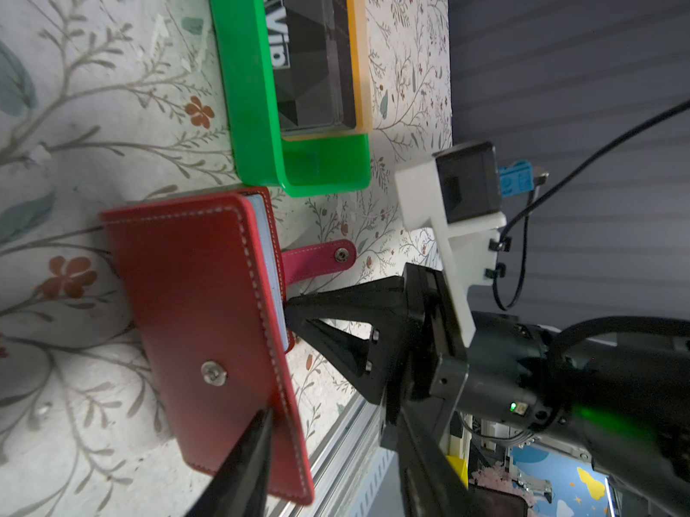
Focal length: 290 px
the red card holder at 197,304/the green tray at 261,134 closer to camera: the red card holder
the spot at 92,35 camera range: 10 centimetres
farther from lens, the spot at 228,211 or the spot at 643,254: the spot at 643,254
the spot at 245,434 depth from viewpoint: 8 centimetres
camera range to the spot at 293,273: 19 centimetres
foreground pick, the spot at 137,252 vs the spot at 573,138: the spot at 137,252
